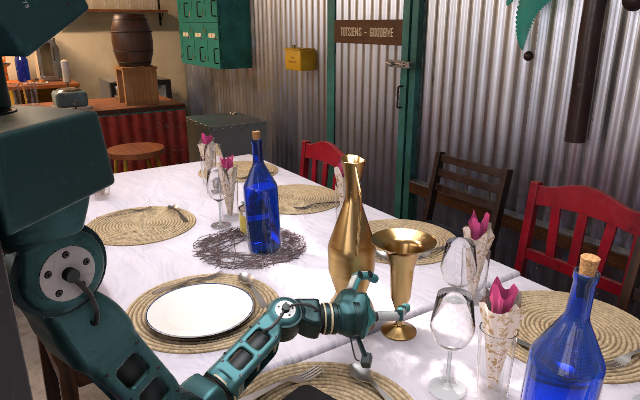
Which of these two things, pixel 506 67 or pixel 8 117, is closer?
pixel 8 117

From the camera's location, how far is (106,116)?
337.8 centimetres

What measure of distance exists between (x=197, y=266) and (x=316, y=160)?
48.57 inches

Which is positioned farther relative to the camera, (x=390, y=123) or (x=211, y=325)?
(x=390, y=123)

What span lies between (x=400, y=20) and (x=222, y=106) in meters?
2.84

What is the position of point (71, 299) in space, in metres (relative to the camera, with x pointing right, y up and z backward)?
(-0.269, -0.108, -0.574)

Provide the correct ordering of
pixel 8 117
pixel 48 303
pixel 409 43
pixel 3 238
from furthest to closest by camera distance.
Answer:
pixel 409 43 → pixel 48 303 → pixel 3 238 → pixel 8 117

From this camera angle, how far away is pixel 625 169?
6.931ft

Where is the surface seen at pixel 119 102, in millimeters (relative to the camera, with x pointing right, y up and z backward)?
(-1392, 677, -3677)

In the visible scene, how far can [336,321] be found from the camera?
0.97 metres

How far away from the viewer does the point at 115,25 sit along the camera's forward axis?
3.41 m

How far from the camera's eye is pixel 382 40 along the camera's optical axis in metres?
3.09

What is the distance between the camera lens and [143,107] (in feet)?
11.45

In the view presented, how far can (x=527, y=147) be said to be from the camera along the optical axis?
2.47 metres

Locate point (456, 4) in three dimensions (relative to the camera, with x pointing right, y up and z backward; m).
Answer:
(0.692, 0.991, -2.685)

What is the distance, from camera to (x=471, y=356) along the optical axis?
110.3 cm

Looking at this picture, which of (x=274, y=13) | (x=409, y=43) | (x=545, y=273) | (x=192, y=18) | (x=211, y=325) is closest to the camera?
(x=211, y=325)

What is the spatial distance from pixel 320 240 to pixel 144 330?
2.174 feet

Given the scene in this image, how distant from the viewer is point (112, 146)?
3.20m

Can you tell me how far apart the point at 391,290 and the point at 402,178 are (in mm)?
2066

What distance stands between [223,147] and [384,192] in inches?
50.50

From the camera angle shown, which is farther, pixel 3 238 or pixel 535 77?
pixel 535 77

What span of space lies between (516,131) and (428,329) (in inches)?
63.13
